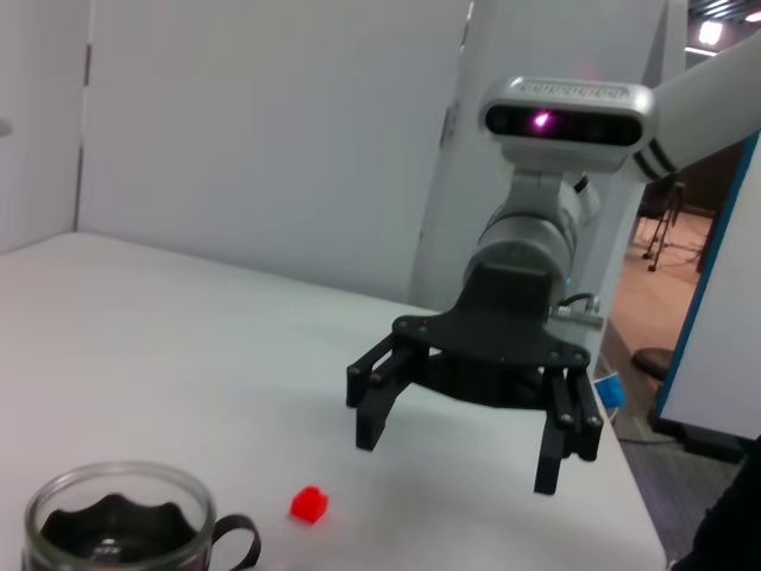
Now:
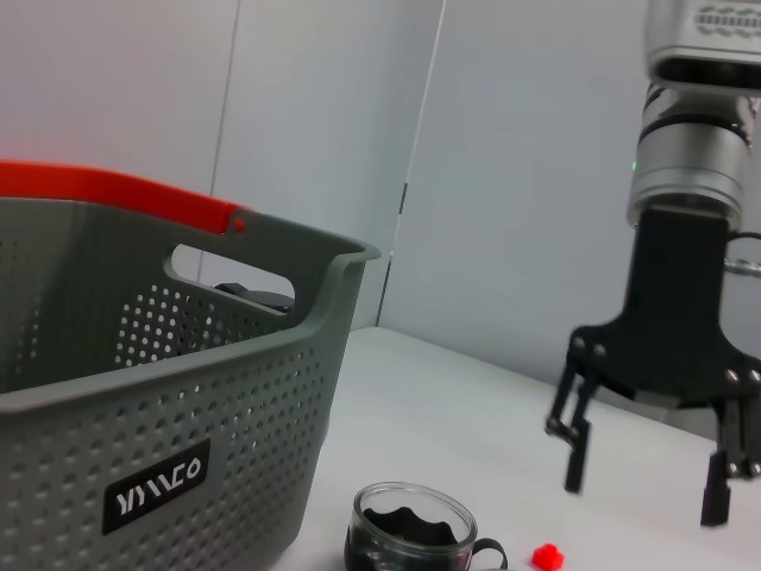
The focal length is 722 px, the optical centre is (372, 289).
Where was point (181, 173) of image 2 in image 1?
out of view
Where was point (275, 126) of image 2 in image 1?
out of view
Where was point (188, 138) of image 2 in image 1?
out of view
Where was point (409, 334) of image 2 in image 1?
[119, 239]
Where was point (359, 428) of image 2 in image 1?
[53, 378]
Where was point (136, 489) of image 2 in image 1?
out of view
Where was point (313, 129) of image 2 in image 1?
out of view
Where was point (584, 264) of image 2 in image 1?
[317, 141]
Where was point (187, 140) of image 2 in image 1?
out of view
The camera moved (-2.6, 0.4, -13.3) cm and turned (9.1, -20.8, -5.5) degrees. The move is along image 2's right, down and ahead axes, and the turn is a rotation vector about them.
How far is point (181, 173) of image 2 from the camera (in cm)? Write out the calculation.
Same point in image 1: out of view, so can't triangulate
Depth by eye ≈ 63.3 cm
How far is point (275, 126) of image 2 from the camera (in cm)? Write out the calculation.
Same point in image 1: out of view, so can't triangulate
Depth by eye ≈ 72.8 cm
